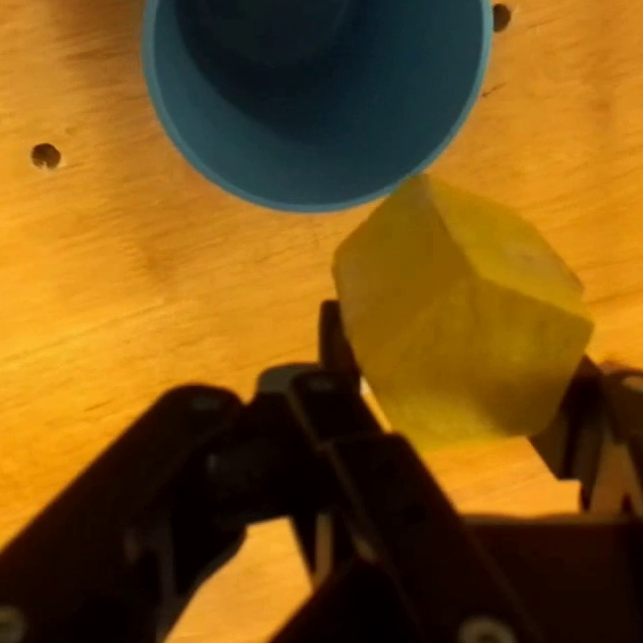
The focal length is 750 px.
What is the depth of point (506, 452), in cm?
36.9
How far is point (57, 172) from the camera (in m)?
0.258
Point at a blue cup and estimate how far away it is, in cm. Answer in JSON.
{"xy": [318, 19], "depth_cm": 24.4}
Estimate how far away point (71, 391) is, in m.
0.307
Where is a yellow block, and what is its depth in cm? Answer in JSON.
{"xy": [468, 322], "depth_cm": 12.5}
